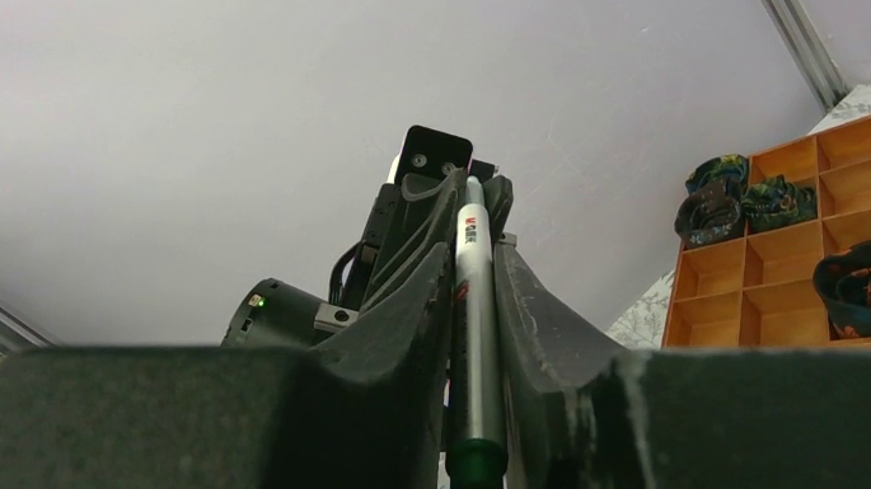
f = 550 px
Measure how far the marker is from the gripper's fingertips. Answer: about 6.6 cm
